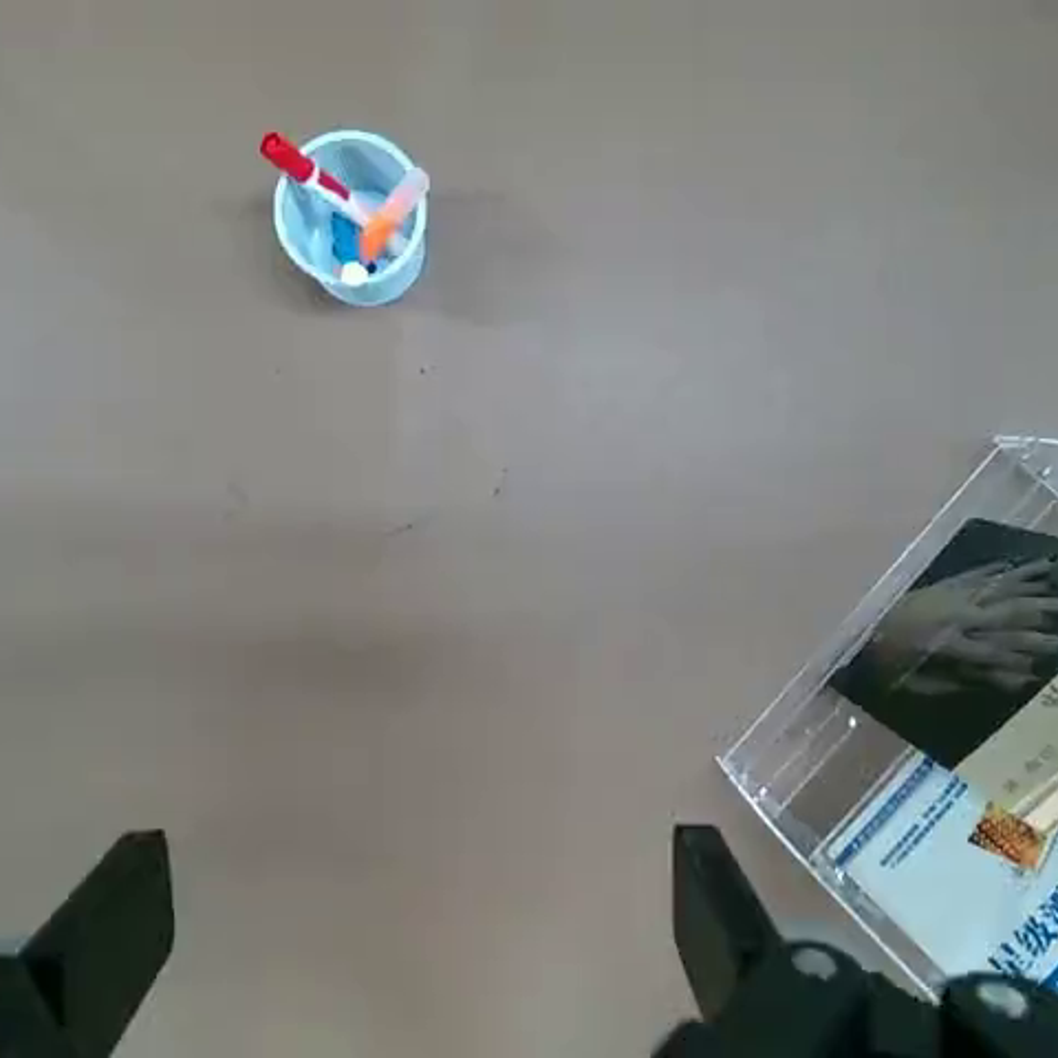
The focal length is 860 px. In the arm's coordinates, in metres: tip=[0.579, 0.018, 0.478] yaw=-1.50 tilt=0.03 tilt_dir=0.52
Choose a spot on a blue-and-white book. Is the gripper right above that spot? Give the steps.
Blue-and-white book: at (1052, 909)
Spot straight below the gripper: (475, 548)
Error right in the image ≈ 0.296 m
Error up in the image ≈ -0.164 m
Image right, in the arm's axes = (cos(yaw), sin(yaw)) = (cos(-1.50), sin(-1.50)) = (0.071, -0.997)
Image up, in the arm's axes = (-sin(yaw), cos(yaw)) = (0.997, 0.071)
Move = error right · image right + error up · image up = 0.296 · (0.071, -0.997) + (-0.164) · (0.997, 0.071) = (-0.142, -0.307) m
Goal = tip + move = (0.579, 0.018) + (-0.142, -0.307) = (0.437, -0.289) m
Length of the move = √((-0.142)² + (-0.307)²) = 0.338 m
Lined up (within 0.02 m)? 0.338 ≥ 0.02, so no
